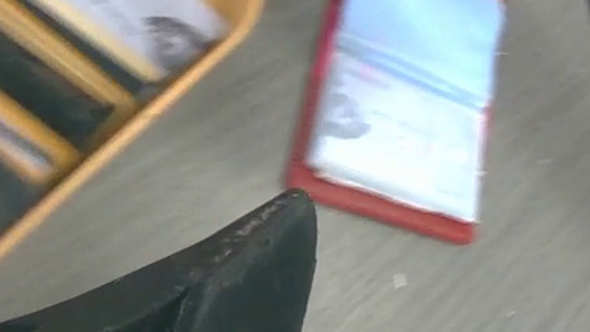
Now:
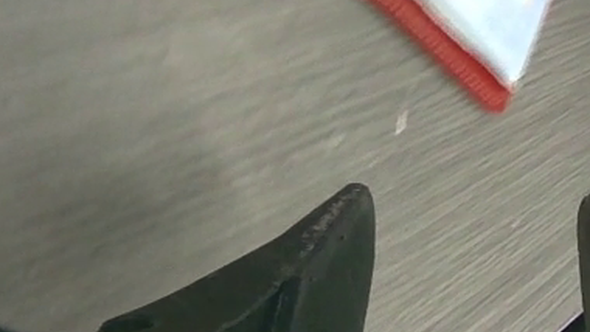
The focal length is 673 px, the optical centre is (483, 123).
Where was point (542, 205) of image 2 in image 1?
[529, 291]
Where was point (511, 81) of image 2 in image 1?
[470, 217]
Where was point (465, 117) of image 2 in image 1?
[444, 256]
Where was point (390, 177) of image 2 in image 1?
[403, 319]
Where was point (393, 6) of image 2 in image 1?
[366, 209]
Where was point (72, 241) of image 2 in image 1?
out of view
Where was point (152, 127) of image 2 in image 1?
out of view
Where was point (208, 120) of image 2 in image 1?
out of view
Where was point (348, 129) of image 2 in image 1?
[363, 300]
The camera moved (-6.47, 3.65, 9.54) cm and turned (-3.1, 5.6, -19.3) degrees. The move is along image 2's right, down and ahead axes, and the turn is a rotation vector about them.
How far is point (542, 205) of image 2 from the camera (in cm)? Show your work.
Match in image 1: (529, 291)
Lens distortion: small
Corrected for the turn = (529, 291) rotated by (3.1, -5.6, 19.3) degrees = (413, 248)
Disparity in x = 413 - 542 = -129 px
Pixels from centre = 413 - 483 = -70 px
Depth = (focal length × move right - pixels from centre × move ahead) / disparity = (673 × (-6.47) - (-70) × 9.54) / (-129) = (-4354.31 - (-667.8)) / (-129) = -3686.51 / (-129) = 28.6 cm
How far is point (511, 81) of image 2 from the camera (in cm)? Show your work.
Match in image 1: (470, 217)
Lens distortion: small
Corrected for the turn = (470, 217) rotated by (3.1, -5.6, 19.3) degrees = (381, 161)
Disparity in x = 381 - 511 = -130 px
Pixels from centre = 381 - 483 = -102 px
Depth = (focal length × move right - pixels from centre × move ahead) / disparity = (673 × (-6.47) - (-102) × 9.54) / (-130) = (-4354.31 - (-973.08)) / (-130) = -3381.23 / (-130) = 26.0 cm
